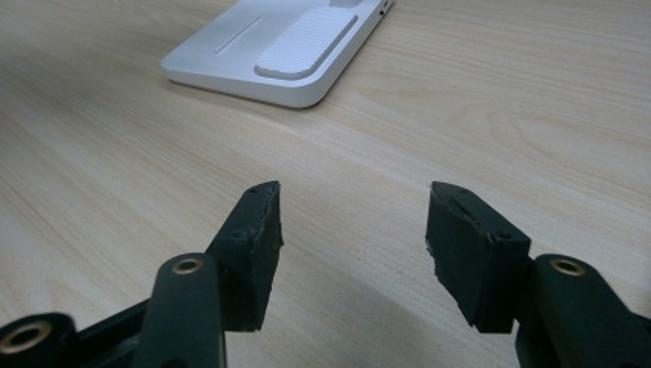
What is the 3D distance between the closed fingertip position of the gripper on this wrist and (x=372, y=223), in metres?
0.036

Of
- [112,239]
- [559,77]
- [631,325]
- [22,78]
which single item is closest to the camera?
[631,325]

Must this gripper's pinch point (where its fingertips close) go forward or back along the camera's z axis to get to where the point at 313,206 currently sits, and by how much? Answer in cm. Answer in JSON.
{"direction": "forward", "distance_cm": 4.1}

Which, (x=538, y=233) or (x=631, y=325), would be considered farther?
(x=538, y=233)

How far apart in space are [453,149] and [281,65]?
10.7 centimetres

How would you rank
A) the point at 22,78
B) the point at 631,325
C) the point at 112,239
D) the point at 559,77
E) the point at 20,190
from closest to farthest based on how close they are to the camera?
the point at 631,325, the point at 112,239, the point at 20,190, the point at 559,77, the point at 22,78

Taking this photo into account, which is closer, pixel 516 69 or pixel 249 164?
pixel 249 164

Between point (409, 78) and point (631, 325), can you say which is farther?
point (409, 78)

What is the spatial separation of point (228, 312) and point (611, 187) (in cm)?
16.7

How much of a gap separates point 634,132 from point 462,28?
0.131 meters

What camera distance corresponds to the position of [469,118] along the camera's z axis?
18.2 cm

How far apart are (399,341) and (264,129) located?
129 mm

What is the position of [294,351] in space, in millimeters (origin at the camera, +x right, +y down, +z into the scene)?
(-11, 58, 114)

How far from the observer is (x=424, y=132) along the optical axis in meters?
0.178

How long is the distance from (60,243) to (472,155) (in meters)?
0.198

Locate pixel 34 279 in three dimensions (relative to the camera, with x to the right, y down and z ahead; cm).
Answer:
(-12.2, 4.0, 13.9)

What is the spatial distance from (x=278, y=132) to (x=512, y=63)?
0.155m

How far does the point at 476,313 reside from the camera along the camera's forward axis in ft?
0.233

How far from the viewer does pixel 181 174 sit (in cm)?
17.3

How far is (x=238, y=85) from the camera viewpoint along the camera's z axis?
202 millimetres

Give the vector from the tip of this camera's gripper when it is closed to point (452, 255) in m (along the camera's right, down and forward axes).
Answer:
(0.022, 0.011, -0.032)

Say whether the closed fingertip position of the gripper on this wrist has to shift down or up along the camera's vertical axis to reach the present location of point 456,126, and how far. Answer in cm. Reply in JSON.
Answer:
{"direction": "up", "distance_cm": 3.7}

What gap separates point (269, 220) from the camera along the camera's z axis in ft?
0.272

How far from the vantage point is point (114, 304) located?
0.130 metres

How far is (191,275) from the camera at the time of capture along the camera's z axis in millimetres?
64

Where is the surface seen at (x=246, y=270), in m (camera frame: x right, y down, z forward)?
(-0.016, 0.018, 0.070)

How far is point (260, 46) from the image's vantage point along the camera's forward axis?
0.223 metres
